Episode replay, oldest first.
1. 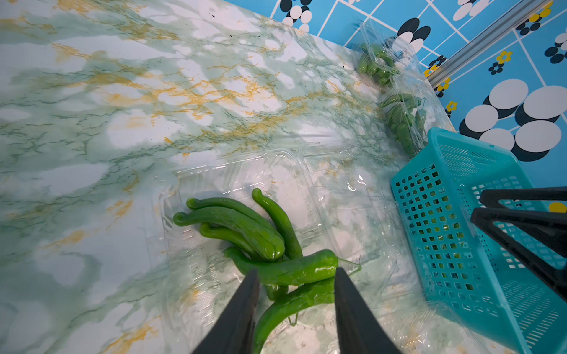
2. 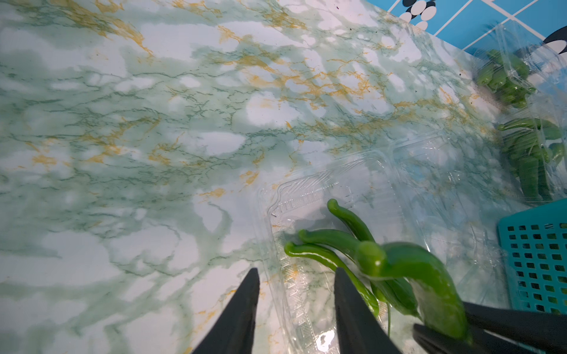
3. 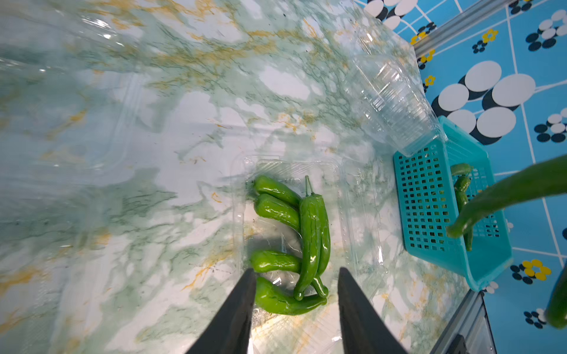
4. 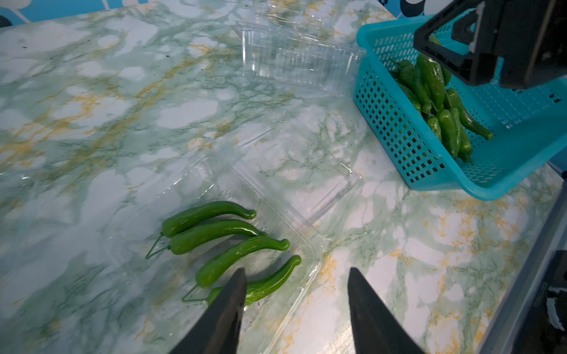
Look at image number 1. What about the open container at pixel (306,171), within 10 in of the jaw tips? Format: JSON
{"answer": true}
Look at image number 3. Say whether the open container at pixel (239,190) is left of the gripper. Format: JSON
{"answer": true}
